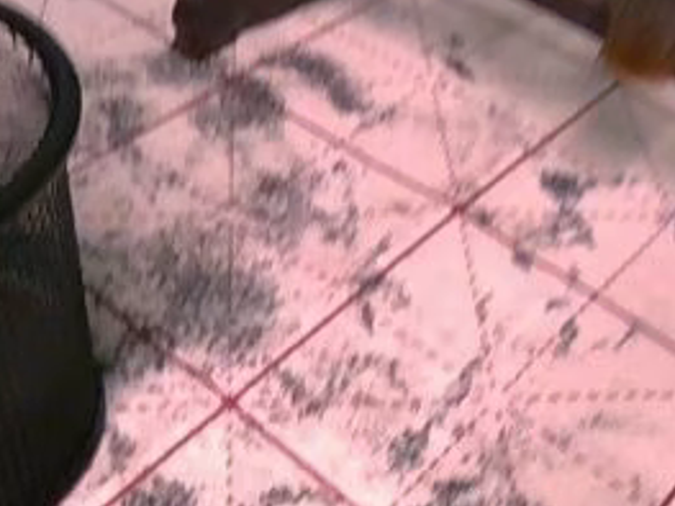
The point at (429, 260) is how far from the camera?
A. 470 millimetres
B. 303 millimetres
B
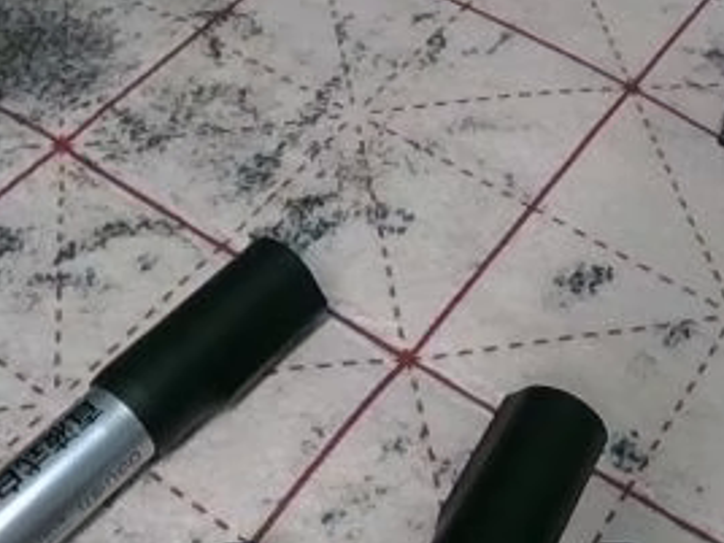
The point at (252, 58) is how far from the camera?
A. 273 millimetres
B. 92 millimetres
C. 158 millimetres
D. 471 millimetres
A
